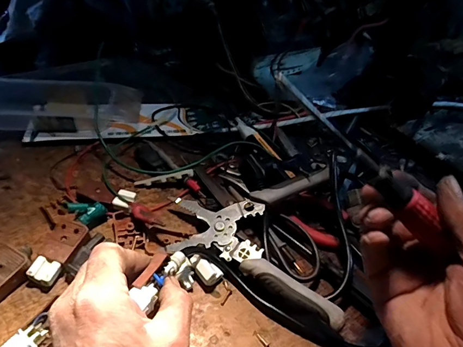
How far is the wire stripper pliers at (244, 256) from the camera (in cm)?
37.2
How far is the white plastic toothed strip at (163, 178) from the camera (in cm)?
42.4
